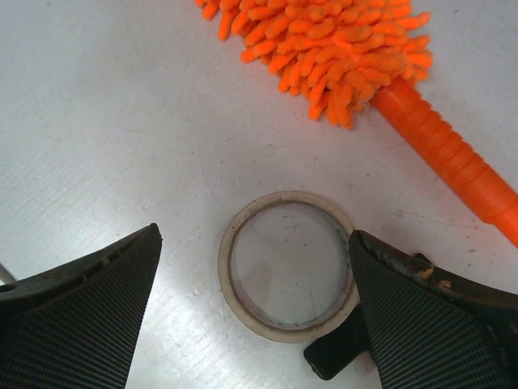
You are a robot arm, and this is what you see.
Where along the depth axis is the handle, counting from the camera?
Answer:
about 7.4 inches
